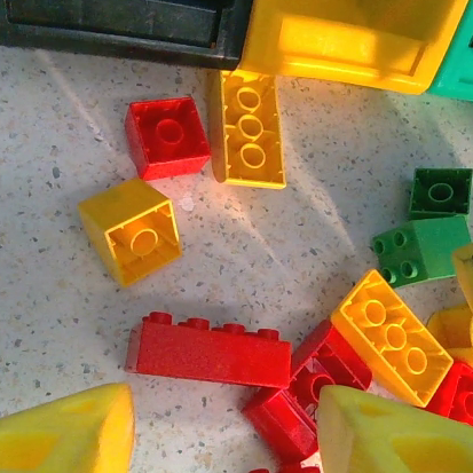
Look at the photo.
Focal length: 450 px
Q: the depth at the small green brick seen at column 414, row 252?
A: 23.0 centimetres
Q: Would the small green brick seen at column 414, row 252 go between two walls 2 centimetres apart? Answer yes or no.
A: No
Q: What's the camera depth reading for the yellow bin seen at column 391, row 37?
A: 24.1 centimetres
